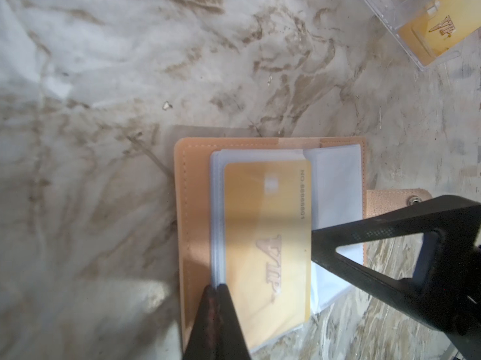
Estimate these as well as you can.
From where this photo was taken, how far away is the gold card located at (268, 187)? Maybe 10.5cm.
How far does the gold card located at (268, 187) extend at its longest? 8.4cm.
